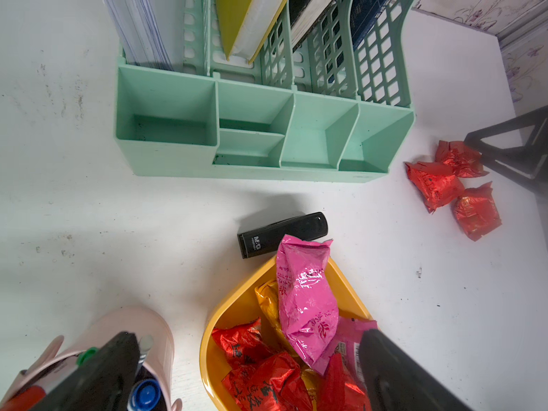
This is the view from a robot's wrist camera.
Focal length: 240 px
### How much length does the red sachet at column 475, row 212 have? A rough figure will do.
Roughly 74mm.

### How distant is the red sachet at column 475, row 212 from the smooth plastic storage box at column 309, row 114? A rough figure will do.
It's about 328mm.

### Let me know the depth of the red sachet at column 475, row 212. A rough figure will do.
Looks like 380mm.

